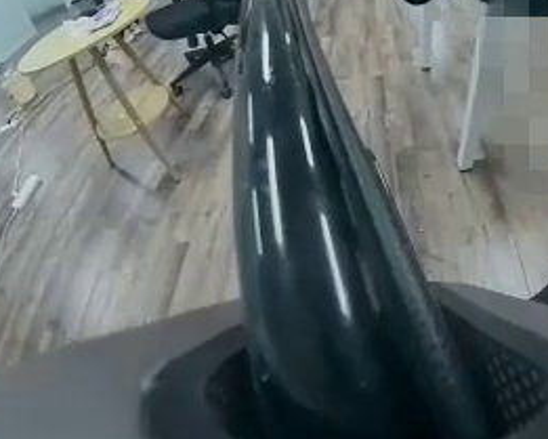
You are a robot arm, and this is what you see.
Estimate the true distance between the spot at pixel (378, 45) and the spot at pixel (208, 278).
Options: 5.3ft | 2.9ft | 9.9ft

5.3ft

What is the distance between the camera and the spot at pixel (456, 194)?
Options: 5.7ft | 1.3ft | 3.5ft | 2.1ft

3.5ft

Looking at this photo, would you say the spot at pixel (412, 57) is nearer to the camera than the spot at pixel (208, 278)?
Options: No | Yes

No

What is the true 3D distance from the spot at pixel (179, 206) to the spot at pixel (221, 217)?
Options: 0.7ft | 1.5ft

0.7ft

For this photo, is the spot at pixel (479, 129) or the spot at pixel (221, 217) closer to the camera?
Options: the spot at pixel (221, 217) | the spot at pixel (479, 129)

the spot at pixel (479, 129)

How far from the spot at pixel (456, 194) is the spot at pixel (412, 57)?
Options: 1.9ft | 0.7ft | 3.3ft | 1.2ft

3.3ft

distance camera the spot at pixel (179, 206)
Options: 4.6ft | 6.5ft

4.6ft

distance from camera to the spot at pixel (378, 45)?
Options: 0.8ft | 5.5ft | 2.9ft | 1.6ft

5.5ft

